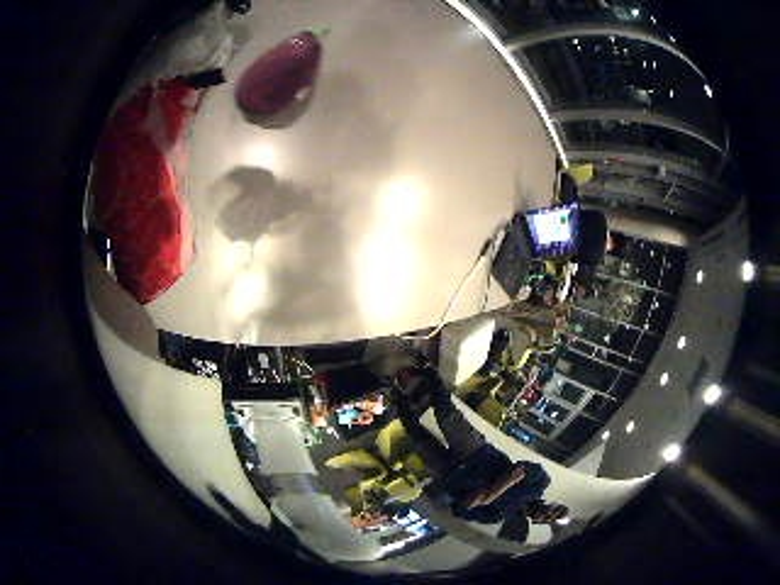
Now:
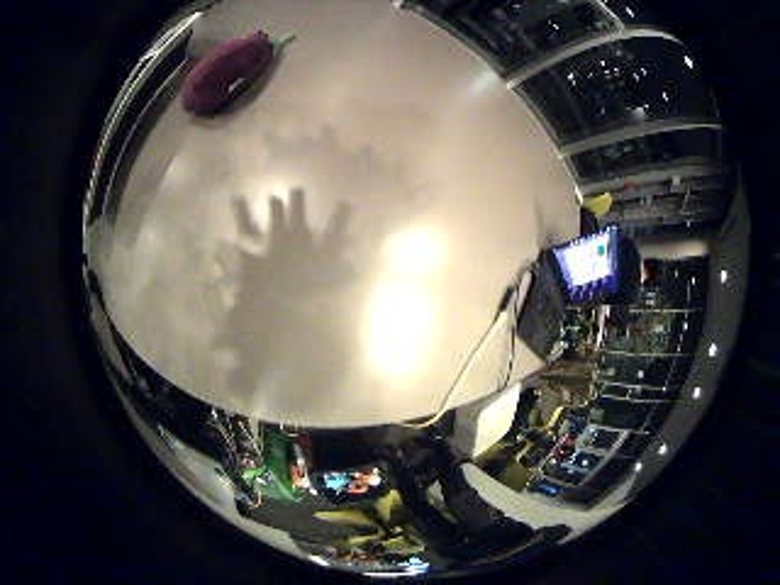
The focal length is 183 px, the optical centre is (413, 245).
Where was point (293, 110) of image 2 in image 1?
[347, 111]
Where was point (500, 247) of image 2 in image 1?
[484, 211]
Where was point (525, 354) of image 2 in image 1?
[497, 291]
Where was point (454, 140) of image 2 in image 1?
[459, 130]
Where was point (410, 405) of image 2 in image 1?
[423, 317]
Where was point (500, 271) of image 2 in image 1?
[483, 228]
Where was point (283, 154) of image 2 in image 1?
[347, 151]
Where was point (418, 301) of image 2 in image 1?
[431, 247]
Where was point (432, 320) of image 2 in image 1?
[438, 259]
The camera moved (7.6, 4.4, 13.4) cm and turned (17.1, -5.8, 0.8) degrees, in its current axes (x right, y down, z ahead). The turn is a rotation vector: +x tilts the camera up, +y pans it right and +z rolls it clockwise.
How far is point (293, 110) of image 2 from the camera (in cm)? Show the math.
In image 1: (347, 111)
Lens distortion: too large to triangulate
Depth ≈ 17.7 cm
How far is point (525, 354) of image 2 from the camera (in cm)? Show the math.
In image 1: (497, 291)
Lens distortion: too large to triangulate
Depth ≈ 43.1 cm
